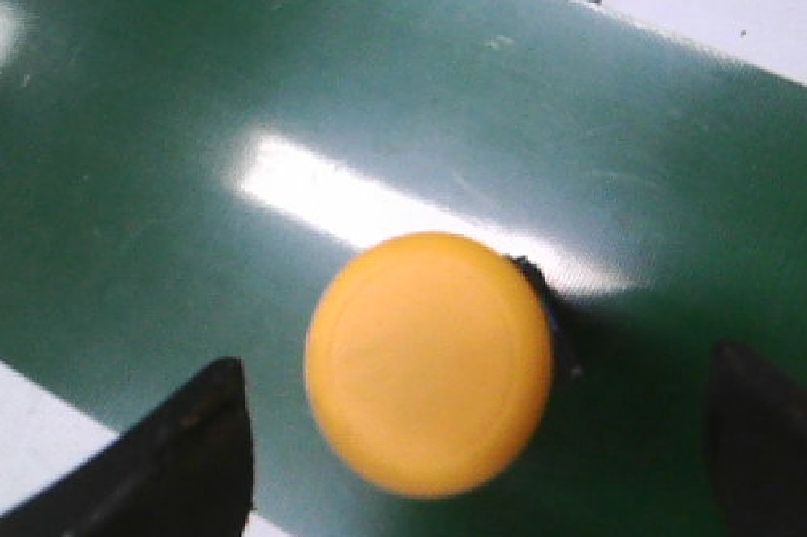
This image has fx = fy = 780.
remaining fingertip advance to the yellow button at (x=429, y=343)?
1.0 centimetres
